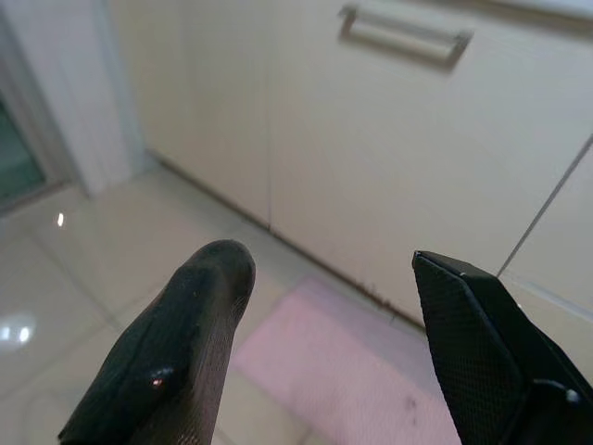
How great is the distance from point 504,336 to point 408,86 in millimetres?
527

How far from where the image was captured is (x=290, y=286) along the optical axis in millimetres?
921

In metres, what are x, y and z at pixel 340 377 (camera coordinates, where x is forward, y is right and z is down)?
(0.785, 0.084, 0.324)

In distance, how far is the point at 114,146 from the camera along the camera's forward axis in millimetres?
1055

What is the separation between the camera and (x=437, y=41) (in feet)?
1.551

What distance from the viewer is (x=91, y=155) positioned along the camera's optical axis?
3.333 feet

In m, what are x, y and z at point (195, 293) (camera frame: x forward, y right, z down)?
(0.070, -0.019, 0.013)

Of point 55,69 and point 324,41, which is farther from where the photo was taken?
point 55,69

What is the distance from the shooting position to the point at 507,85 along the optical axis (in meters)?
0.452

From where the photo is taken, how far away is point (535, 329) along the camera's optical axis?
65mm

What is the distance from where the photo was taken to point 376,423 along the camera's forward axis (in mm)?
727

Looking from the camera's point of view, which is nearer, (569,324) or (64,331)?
(569,324)

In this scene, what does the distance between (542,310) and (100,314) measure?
88.0 cm

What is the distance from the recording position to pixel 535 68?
0.426 m

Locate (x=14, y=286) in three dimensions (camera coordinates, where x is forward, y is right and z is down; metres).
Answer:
(0.878, -0.677, 0.150)

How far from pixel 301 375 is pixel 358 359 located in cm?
12.8

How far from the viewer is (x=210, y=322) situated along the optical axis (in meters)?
0.067

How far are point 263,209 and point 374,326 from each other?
383 millimetres

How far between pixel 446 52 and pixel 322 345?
24.36 inches

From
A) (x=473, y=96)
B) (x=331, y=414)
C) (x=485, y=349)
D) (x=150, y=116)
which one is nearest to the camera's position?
(x=485, y=349)

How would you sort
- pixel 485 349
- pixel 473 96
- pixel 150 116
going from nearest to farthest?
1. pixel 485 349
2. pixel 473 96
3. pixel 150 116

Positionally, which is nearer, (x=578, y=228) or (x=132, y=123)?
(x=578, y=228)

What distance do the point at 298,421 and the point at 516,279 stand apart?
18.66 inches
